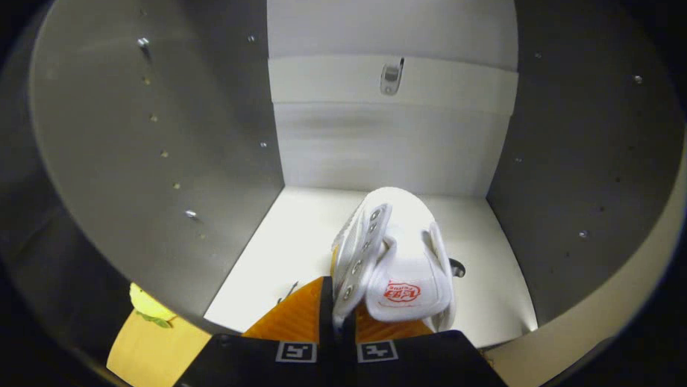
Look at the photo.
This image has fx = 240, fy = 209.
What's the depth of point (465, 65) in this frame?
About 9.3 inches
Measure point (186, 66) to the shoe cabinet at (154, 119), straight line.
About 2.4 inches
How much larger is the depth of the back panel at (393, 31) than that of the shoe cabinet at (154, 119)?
About 3.8 inches
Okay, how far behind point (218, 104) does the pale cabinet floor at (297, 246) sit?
About 3.4 inches
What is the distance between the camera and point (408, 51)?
About 9.5 inches
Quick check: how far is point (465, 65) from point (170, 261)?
About 15.5 inches
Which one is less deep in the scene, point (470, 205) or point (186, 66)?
Point (186, 66)
